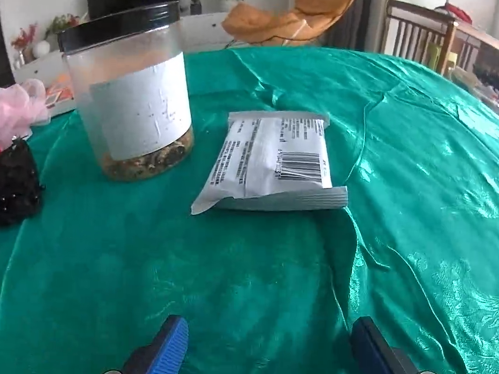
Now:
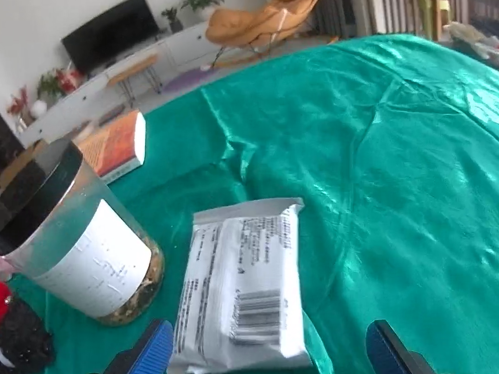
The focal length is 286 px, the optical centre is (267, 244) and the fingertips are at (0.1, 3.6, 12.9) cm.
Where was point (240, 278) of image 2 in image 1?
[282, 144]
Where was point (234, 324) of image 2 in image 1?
[278, 165]
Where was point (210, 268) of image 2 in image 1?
[252, 137]
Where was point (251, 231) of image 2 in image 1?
[290, 122]
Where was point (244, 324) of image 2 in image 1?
[287, 167]
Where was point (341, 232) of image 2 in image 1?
[358, 147]
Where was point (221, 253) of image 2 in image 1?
[262, 130]
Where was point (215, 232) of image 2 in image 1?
[255, 120]
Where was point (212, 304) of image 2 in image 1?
[256, 154]
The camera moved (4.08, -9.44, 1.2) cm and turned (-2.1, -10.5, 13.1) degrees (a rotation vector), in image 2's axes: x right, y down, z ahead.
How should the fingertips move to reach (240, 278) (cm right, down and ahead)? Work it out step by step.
In image 1: (282, 144)
Lens distortion: small
Without the rotation = (282, 144) rotated by (2.1, 10.5, -13.1) degrees = (310, 123)
Disparity in y = 123 - 278 = -155 px
Pixels from centre = 123 - 244 = -121 px
Depth = (focal length * move down - pixels from centre * move ahead) / disparity = (286 * (-9.44) - (-121) * 1.2) / (-155) = (-2699.84 - (-145.2)) / (-155) = -2554.64 / (-155) = 16.5 cm
Right of the camera = (x - centre x) * depth / focal length = (240 - 267) * 16.5 / 286 = -1.6 cm
Down from the camera = (y - centre y) * depth / focal length = (278 - 244) * 16.5 / 286 = 2.0 cm
Offset = (right, down, depth) - fingertips = (-1.6, 2.0, 16.5) - (0.1, 3.6, 12.9) = (-1.7, -1.6, 3.6) cm
Between the fingers? no
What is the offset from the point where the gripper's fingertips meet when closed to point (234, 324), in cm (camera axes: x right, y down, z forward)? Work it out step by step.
In image 1: (278, 165)
Lens distortion: small
Without the rotation = (278, 165) rotated by (2.1, 10.5, -13.1) degrees = (311, 146)
Disparity in y = 146 - 324 = -178 px
Pixels from centre = 146 - 244 = -98 px
Depth = (focal length * move down - pixels from centre * move ahead) / disparity = (286 * (-9.44) - (-98) * 1.2) / (-178) = (-2699.84 - (-117.6)) / (-178) = -2582.24 / (-178) = 14.5 cm
Right of the camera = (x - centre x) * depth / focal length = (234 - 267) * 14.5 / 286 = -1.7 cm
Down from the camera = (y - centre y) * depth / focal length = (324 - 244) * 14.5 / 286 = 4.1 cm
Offset = (right, down, depth) - fingertips = (-1.7, 4.1, 14.5) - (0.1, 3.6, 12.9) = (-1.8, 0.5, 1.6) cm
Between the fingers? maybe
